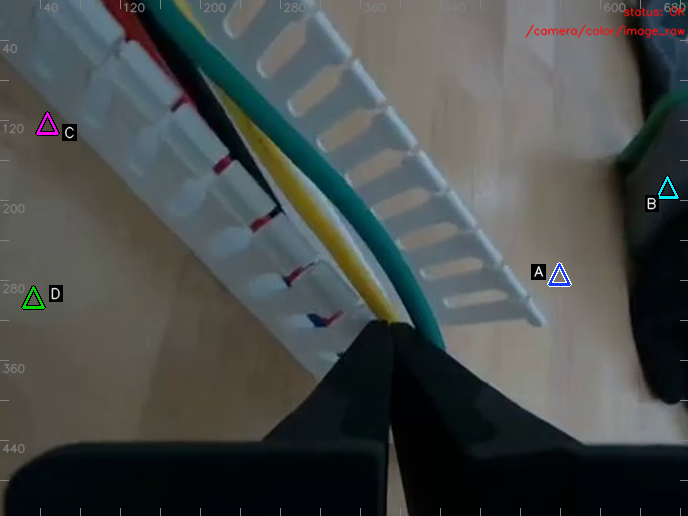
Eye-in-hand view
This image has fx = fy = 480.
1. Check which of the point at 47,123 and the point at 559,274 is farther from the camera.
point at 559,274
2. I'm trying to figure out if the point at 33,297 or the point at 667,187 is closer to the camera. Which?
point at 33,297
